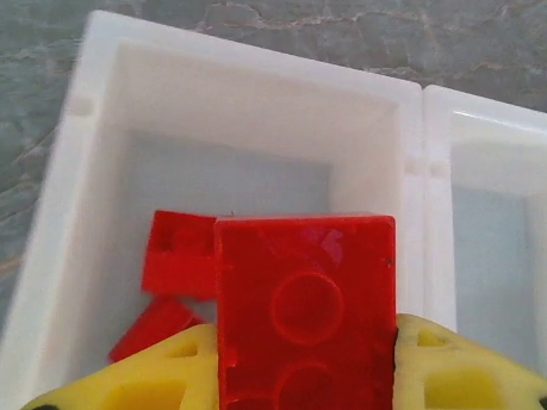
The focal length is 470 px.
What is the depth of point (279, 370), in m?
0.077
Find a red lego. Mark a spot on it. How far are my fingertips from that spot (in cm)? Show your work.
Where the fingertips would meet: pixel (312, 347), depth: about 9.4 cm
Red lego: pixel (305, 285), depth: about 7.8 cm
Ahead = object depth - fingertip depth = 7.8 - 9.4 = -1.6 cm
Right of the fingertips: about -0.1 cm
Down from the fingertips: about -1.6 cm
Distance = sqrt(ahead^2 + right^2 + down^2) = sqrt((-1.6)^2 + (-0.1)^2 + (-1.6)^2) = 2.3 cm
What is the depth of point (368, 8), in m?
0.287
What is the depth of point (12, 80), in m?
0.213
